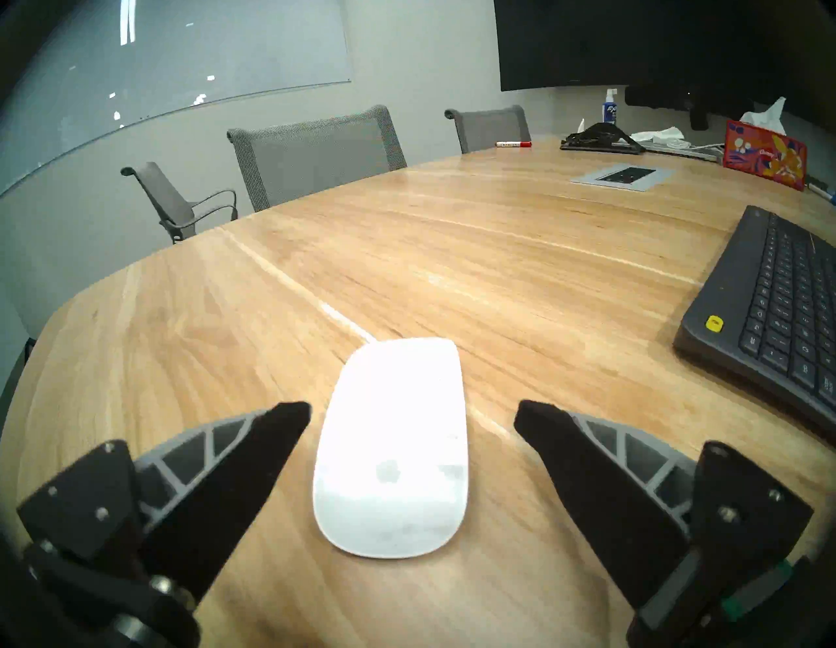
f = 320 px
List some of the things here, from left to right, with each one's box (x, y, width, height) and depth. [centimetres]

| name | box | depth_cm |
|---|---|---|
| gray mesh chair | [121, 162, 117, 82] | 115.5 |
| gray mesh chair | [227, 105, 180, 106] | 73.1 |
| white computer mouse | [313, 338, 155, 221] | 10.5 |
| gray mesh chair | [444, 105, 87, 49] | 109.0 |
| blue spray bottle | [602, 89, 15, 35] | 98.1 |

